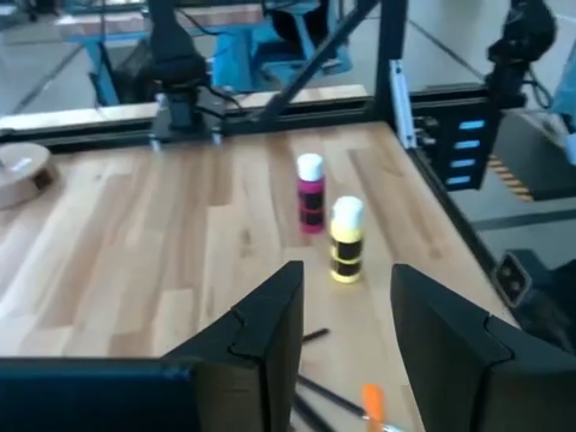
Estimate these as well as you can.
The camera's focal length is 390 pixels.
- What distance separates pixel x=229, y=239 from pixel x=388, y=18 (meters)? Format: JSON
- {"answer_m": 0.428}
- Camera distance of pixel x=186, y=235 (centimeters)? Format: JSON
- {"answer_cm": 51.0}
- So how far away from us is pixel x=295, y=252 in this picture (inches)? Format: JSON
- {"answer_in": 18.5}
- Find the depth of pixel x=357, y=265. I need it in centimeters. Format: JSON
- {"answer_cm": 41.3}
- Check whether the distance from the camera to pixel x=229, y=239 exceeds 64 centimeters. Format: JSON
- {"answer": false}
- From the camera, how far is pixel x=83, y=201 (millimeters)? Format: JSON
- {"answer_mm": 588}
